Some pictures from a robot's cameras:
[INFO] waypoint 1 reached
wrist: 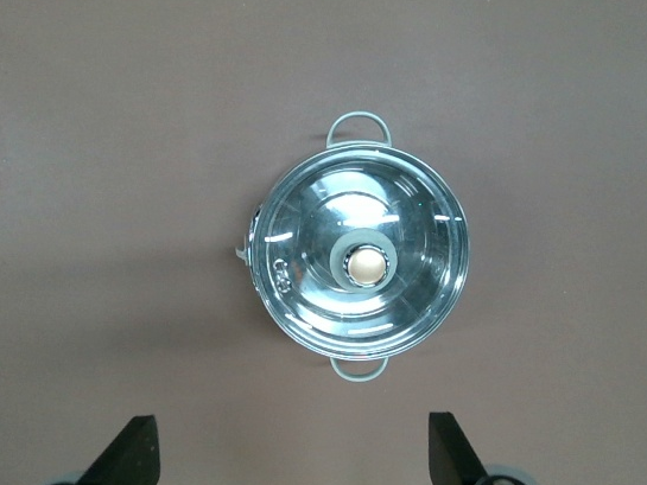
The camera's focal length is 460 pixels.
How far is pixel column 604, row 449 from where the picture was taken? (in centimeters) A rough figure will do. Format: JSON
{"result_cm": 69}

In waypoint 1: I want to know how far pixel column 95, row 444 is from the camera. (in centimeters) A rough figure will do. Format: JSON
{"result_cm": 66}

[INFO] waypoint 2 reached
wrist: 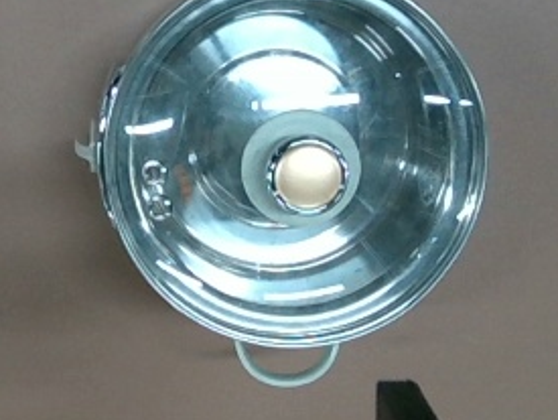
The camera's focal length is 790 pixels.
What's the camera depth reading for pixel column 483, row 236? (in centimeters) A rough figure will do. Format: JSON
{"result_cm": 66}

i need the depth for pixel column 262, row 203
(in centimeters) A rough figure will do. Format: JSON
{"result_cm": 47}

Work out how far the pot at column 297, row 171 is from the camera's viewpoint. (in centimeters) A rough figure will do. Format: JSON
{"result_cm": 45}

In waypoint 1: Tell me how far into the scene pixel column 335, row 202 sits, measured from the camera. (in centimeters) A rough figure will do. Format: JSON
{"result_cm": 60}

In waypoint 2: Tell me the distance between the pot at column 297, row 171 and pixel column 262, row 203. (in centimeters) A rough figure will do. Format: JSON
{"result_cm": 3}

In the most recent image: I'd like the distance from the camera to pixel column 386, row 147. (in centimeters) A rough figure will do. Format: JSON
{"result_cm": 58}

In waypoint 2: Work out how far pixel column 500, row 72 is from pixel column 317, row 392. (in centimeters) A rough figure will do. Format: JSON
{"result_cm": 30}

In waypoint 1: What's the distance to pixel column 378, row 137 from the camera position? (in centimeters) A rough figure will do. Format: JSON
{"result_cm": 62}

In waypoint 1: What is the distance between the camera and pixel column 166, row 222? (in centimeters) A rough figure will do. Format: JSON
{"result_cm": 62}

